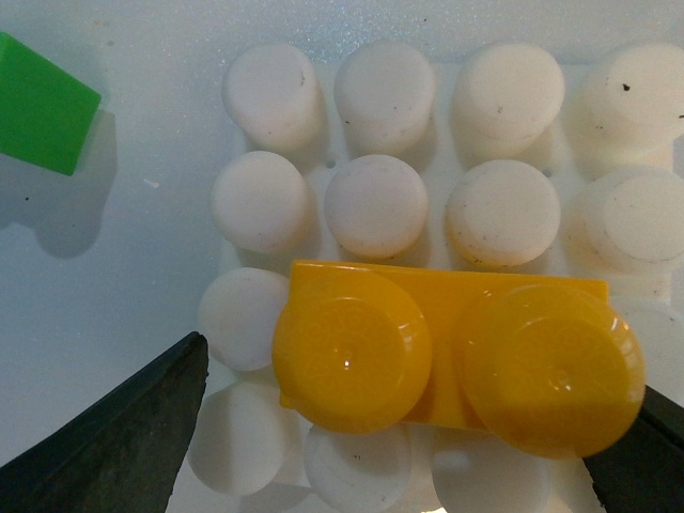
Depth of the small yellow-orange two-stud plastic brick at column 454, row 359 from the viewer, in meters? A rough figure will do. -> I'd estimate 0.08 m.
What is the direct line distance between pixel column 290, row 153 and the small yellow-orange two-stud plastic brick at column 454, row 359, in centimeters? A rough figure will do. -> approx 8 cm
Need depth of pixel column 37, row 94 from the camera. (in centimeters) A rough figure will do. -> It's about 13 cm away.
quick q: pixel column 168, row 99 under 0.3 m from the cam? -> Yes.
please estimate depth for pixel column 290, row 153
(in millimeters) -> About 126 mm from the camera.
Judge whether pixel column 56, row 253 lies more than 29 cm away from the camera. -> No.
